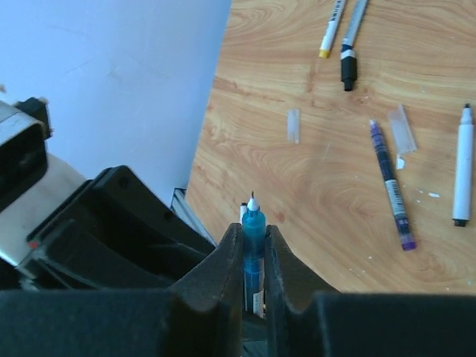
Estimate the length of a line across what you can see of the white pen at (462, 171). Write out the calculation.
Real size ≈ 8.6 cm
Edge pixels: (460, 225), (466, 104)
Size in the image = sqrt((466 - 460)^2 + (225 - 104)^2) = 121 px
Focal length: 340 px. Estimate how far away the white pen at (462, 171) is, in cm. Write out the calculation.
Distance = focal length * real size / size in the image = 340 * 8.6 / 121 = 24.2 cm
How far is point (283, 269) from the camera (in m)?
0.09
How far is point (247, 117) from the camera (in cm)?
53.0
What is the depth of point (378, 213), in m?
0.30
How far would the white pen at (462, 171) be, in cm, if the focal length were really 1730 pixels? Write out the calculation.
Distance = focal length * real size / size in the image = 1730 * 8.6 / 121 = 123.0 cm
